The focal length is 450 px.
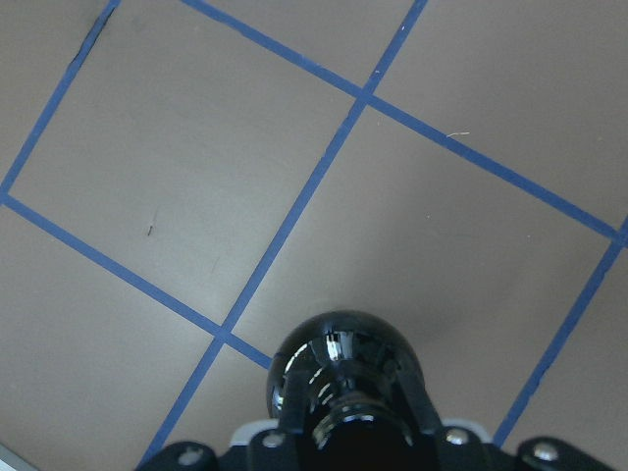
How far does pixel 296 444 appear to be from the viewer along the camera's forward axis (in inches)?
4.58

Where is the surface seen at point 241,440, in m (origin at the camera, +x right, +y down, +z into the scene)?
(-0.020, 0.055, 0.122)

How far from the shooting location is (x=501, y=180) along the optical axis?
0.38 meters

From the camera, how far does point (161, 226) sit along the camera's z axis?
39.8cm

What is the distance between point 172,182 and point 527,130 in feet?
1.00

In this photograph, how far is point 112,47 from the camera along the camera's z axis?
1.336ft

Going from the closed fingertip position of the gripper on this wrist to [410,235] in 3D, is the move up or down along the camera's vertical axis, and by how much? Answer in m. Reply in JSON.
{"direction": "up", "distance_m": 0.057}

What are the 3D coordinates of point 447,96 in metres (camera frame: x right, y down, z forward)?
(0.109, -0.116, 0.383)

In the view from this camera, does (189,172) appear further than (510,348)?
Yes

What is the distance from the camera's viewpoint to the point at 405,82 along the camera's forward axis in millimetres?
386

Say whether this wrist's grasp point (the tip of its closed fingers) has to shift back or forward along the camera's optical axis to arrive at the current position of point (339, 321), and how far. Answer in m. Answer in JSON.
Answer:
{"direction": "forward", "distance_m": 0.081}

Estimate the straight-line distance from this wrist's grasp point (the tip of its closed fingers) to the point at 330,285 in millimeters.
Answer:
226

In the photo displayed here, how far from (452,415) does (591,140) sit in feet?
0.83

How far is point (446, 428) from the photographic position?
11.7 centimetres

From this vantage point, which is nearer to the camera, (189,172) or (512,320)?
(512,320)

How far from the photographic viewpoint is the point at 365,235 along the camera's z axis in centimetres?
38.5

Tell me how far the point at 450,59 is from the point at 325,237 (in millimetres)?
185

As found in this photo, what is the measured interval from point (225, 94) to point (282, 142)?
0.07 metres

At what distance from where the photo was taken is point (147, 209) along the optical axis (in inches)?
15.74

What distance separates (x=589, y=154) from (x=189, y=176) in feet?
1.10

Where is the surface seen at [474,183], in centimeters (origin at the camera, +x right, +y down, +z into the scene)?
(13.0, -4.3, 37.9)

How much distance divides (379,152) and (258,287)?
15.4cm

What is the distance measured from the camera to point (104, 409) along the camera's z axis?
39.7cm

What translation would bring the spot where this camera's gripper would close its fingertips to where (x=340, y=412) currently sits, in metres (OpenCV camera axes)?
(-0.005, 0.000, -0.012)
